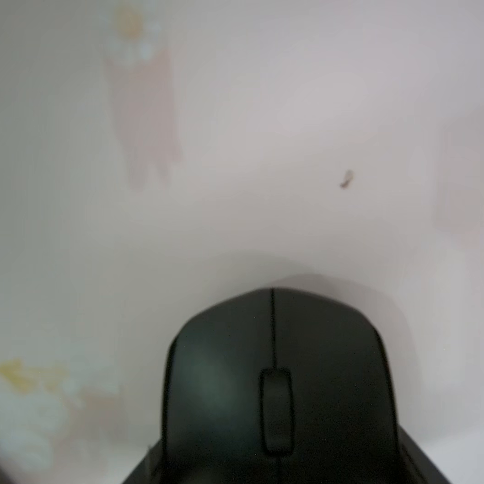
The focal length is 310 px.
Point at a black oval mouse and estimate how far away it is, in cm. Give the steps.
Position in the image: (306, 473)
Edge pixels: (162, 418), (396, 418)
Size in pixels = 396 − 162 = 234 px
Actual size ≈ 5.6 cm
Depth = focal length × actual size ÷ size in pixels = 310 × 5.6 ÷ 234 = 7.4 cm
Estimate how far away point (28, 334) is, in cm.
8.1
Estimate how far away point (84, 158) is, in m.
0.071
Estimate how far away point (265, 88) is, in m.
0.068
